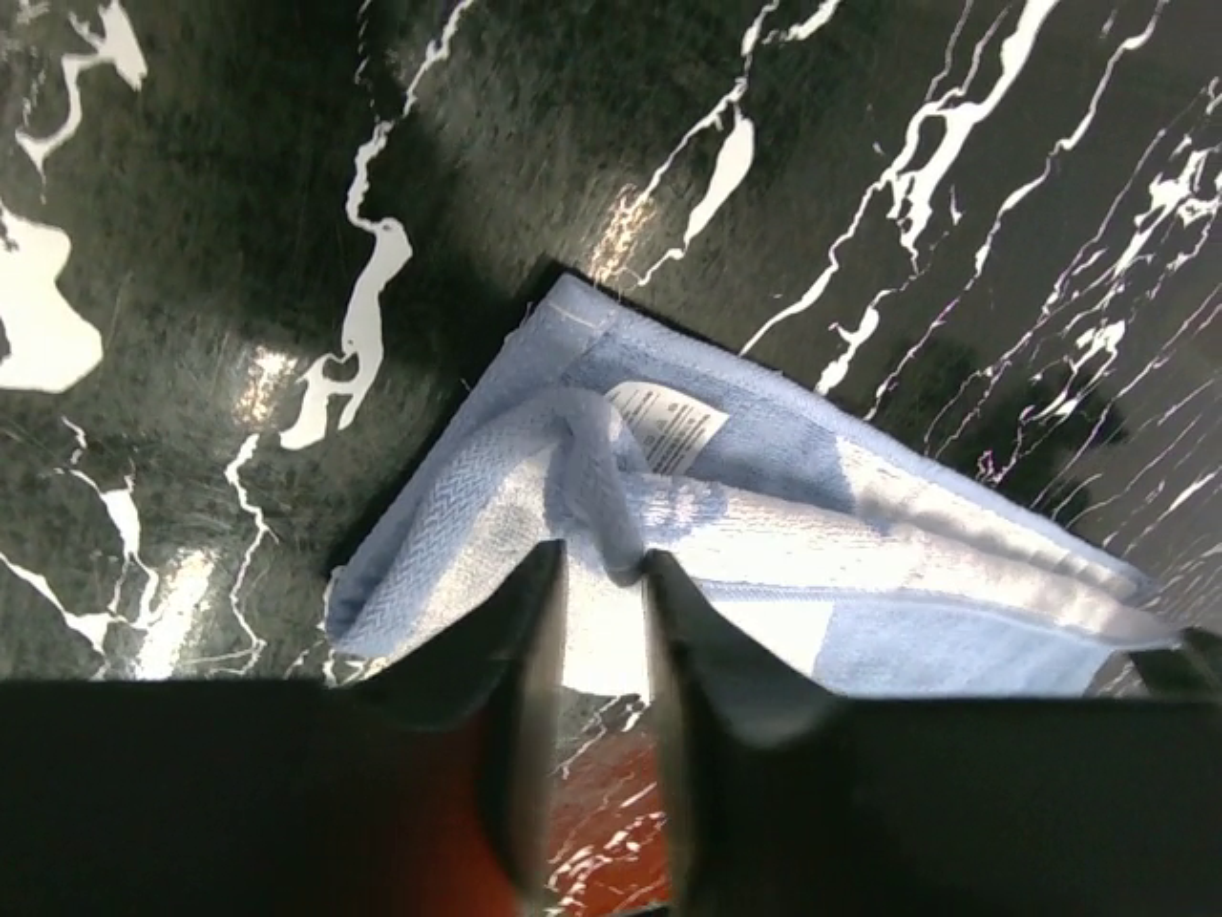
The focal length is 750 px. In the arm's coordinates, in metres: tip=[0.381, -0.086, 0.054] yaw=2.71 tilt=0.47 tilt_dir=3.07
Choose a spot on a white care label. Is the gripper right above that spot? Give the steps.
White care label: pixel (673, 425)
Where the gripper would land: (551, 475)
Offset right in the picture ≈ 0.036 m
Offset up in the picture ≈ -0.003 m
Picture right, in the arm's axes = (cos(yaw), sin(yaw)) = (cos(2.71), sin(2.71)) = (-0.908, 0.418)
Picture up, in the arm's axes = (-sin(yaw), cos(yaw)) = (-0.418, -0.908)
Move = offset right · picture right + offset up · picture up = 0.036 · (-0.908, 0.418) + (-0.003) · (-0.418, -0.908) = (-0.031, 0.018) m
Goal = tip + move = (0.381, -0.086) + (-0.031, 0.018) = (0.350, -0.068) m
Distance to move = √((-0.031)² + 0.018²) = 0.036 m
Lined up (within 0.02 m)? 0.036 ≥ 0.02, so no
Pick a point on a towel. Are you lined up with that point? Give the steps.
Towel: pixel (613, 434)
Where the gripper would land: (551, 475)
Offset right in the picture ≈ 0.016 m
Offset up in the picture ≈ 0.005 m
Picture right, in the arm's axes = (cos(yaw), sin(yaw)) = (cos(2.71), sin(2.71)) = (-0.908, 0.418)
Picture up, in the arm's axes = (-sin(yaw), cos(yaw)) = (-0.418, -0.908)
Move = offset right · picture right + offset up · picture up = 0.016 · (-0.908, 0.418) + 0.005 · (-0.418, -0.908) = (-0.017, 0.002) m
Goal = tip + move = (0.381, -0.086) + (-0.017, 0.002) = (0.364, -0.084) m
Distance to move = √((-0.017)² + 0.002²) = 0.017 m
Lined up (within 0.02 m)? 0.017 < 0.02, so yes
